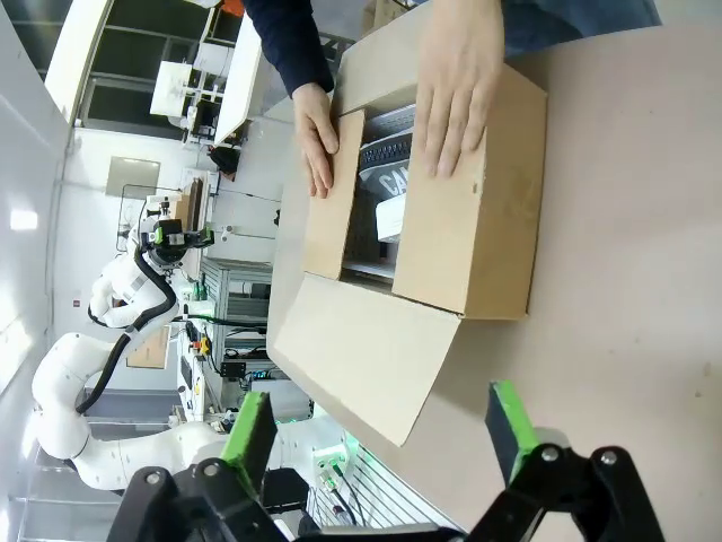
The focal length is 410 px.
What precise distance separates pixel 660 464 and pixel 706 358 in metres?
0.100

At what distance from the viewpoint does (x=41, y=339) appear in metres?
3.626

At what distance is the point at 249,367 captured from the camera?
219.1cm

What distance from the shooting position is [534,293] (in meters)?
0.400

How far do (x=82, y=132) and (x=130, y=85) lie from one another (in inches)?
35.54

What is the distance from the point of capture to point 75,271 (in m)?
4.237

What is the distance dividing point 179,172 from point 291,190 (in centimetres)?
467.5

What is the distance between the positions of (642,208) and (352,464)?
2.696 feet

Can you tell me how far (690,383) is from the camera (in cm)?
25.0

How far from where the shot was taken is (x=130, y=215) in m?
4.610

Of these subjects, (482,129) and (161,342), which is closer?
(482,129)

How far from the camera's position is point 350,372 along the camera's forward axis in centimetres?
45.7

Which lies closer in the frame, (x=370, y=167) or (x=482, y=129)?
(x=482, y=129)

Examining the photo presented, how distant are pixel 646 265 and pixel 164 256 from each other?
82.2cm

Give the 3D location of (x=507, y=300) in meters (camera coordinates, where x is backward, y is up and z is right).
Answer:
(-0.382, -0.020, 0.142)

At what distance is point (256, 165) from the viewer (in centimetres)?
387.1

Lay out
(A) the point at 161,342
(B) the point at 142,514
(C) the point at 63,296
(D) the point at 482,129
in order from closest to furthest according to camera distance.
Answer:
1. (B) the point at 142,514
2. (D) the point at 482,129
3. (A) the point at 161,342
4. (C) the point at 63,296

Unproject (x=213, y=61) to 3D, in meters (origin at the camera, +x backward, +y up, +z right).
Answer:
(-4.080, 2.548, -1.720)

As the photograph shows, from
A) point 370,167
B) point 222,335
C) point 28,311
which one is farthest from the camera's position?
point 28,311

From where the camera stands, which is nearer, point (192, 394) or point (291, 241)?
point (291, 241)

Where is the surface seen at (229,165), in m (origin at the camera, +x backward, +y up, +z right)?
(-4.553, 1.366, -1.564)

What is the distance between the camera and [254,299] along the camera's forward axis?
94.45 inches

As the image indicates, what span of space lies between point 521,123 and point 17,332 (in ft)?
14.059
